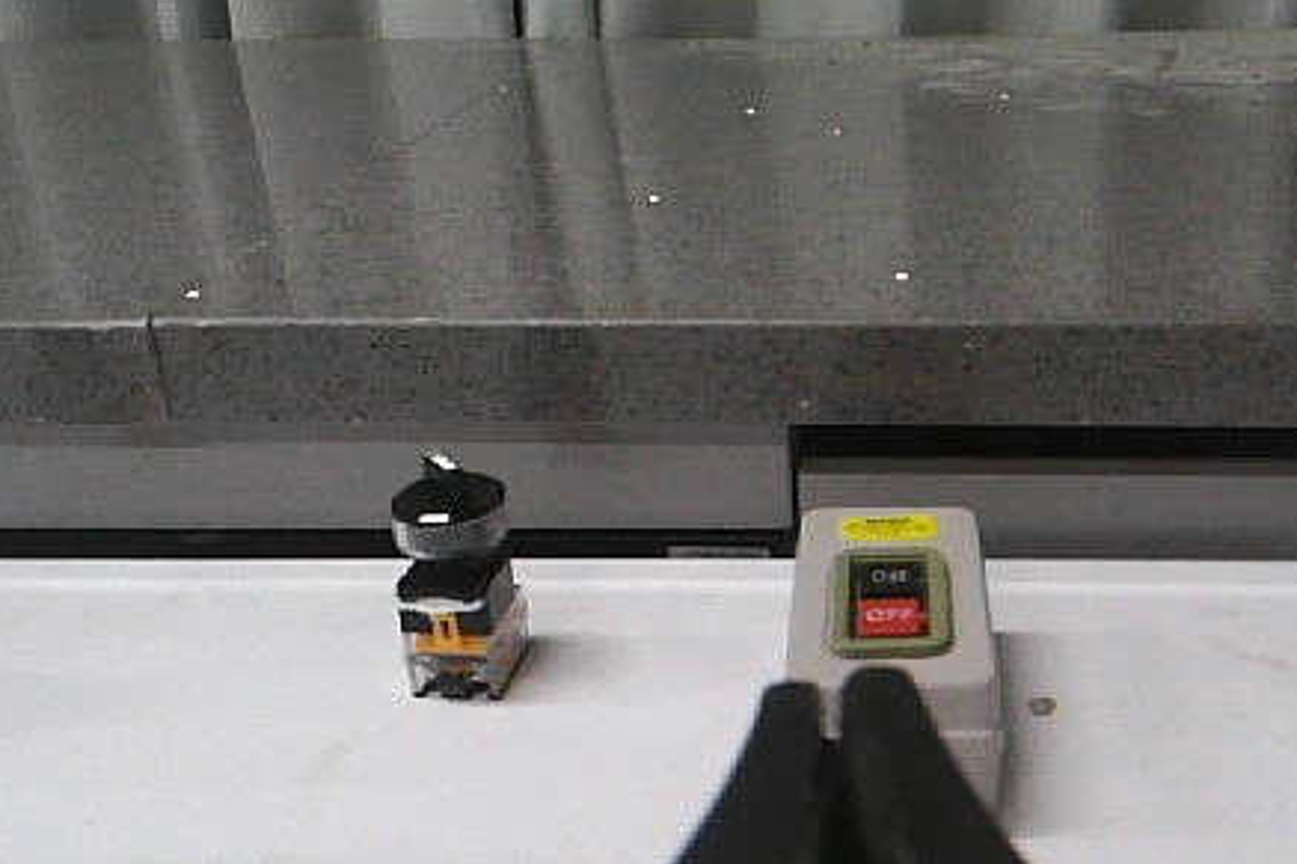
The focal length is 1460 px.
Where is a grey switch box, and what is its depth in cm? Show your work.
Position in the image: (891, 583)
Edge pixels: (790, 656), (992, 656)
Size in the image = 992 - 790 = 202 px
Real size: about 5.4 cm
Depth = focal length * real size / size in the image = 1460 * 5.4 / 202 = 39.0 cm
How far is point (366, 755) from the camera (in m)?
0.44
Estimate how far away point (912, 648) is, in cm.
39.0
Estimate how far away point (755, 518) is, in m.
0.55
